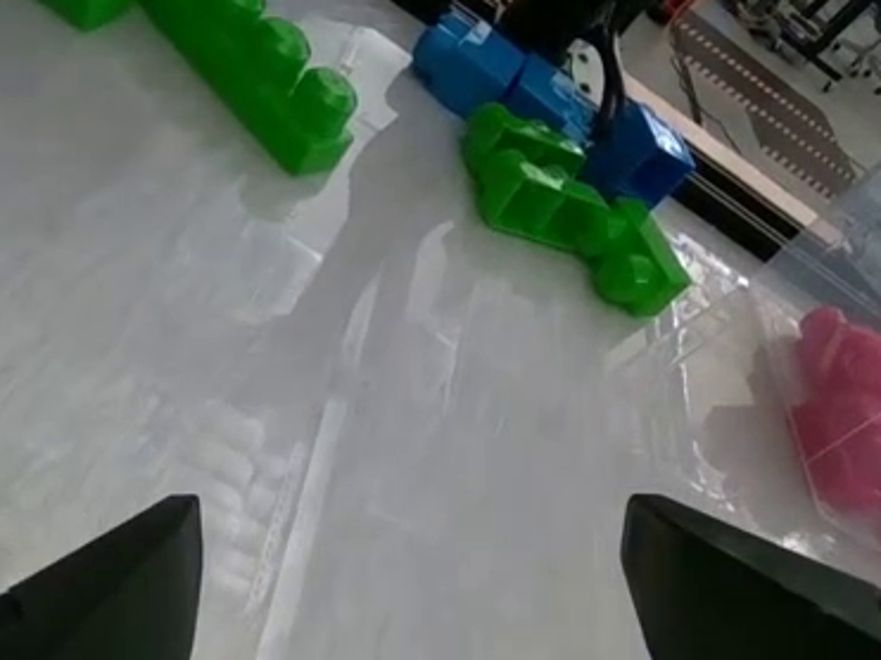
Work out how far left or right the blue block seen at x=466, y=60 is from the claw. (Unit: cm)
right: 6.5 centimetres
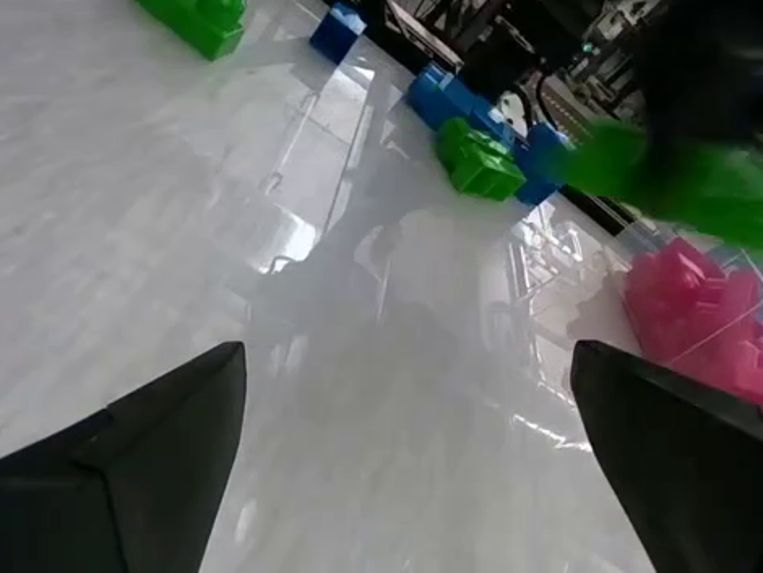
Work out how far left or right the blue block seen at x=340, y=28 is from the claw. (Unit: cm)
left: 2.5 centimetres
